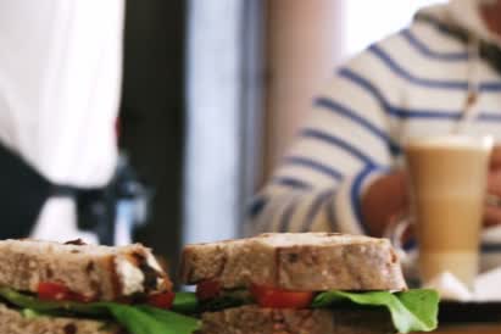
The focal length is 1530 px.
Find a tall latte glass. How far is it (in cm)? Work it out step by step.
Position in the image: (447, 201)
Edge pixels: (447, 134), (449, 271)
Span in pixels = √((449 − 447)² + (271 − 134)²) = 137 px
Real span ≈ 12.7 cm
Distance from the camera = focal length × real span / span in pixels = 1530 × 12.7 / 137 = 141.8 cm
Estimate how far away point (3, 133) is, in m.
1.45
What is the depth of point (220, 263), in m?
0.98
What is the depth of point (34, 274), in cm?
93.3
